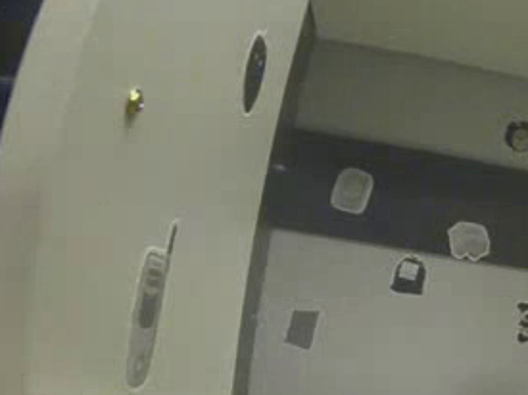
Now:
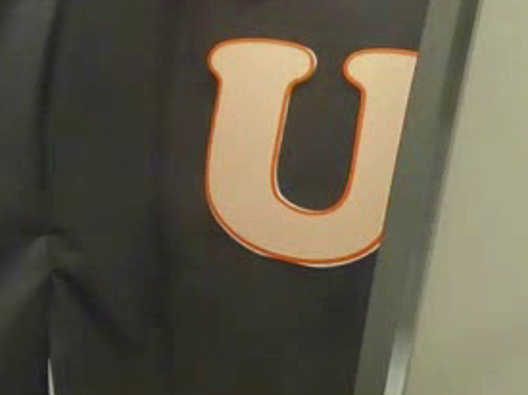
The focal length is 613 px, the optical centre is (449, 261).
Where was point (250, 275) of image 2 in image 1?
hidden
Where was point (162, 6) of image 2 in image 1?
out of view
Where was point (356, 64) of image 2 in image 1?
hidden
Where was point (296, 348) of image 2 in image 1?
out of view
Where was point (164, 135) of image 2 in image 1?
out of view
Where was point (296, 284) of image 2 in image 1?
hidden
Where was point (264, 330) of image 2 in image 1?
out of view
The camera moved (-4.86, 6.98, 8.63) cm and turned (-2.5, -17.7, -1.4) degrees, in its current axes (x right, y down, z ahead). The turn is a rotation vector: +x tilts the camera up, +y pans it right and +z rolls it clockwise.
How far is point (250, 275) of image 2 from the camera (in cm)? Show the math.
Same point in image 1: hidden, so can't triangulate
Estimated depth ≈ 76.0 cm
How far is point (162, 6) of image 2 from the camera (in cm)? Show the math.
Same point in image 1: out of view, so can't triangulate
Estimated depth ≈ 73.6 cm
